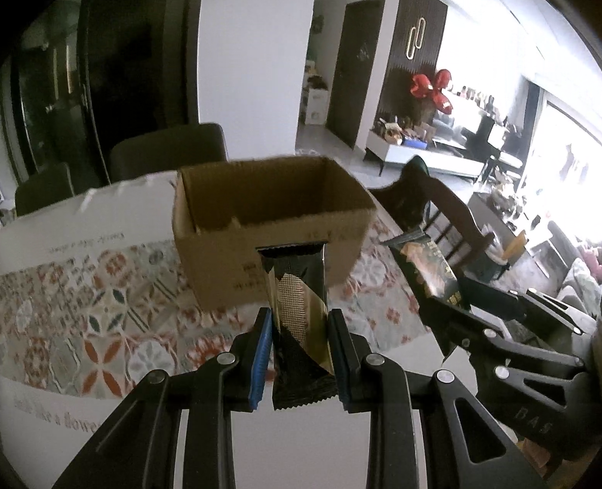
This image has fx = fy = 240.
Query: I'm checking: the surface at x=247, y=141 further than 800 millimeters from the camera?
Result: yes
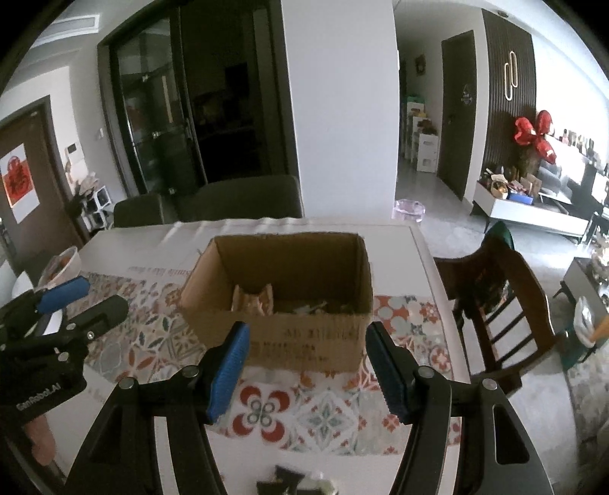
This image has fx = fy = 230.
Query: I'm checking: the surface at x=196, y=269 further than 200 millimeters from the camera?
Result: yes
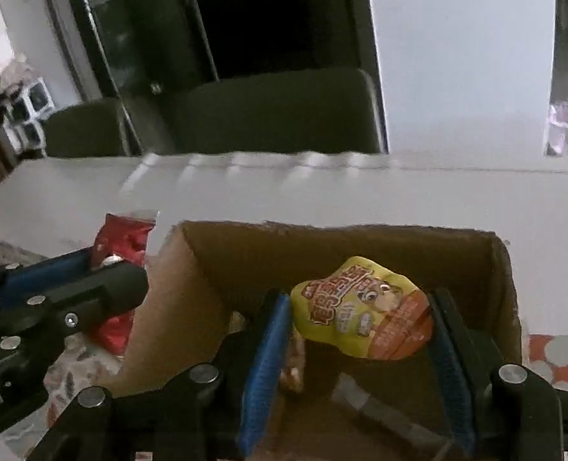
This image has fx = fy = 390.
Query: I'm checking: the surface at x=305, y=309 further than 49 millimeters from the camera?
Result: yes
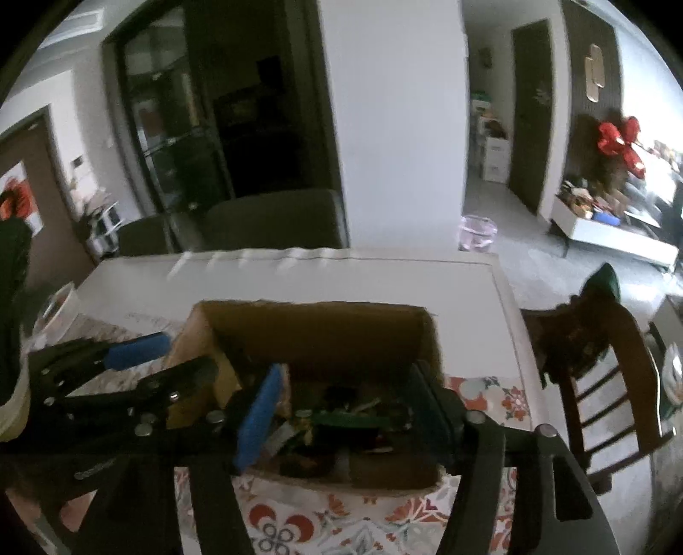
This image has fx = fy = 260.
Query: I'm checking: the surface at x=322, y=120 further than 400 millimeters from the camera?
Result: yes
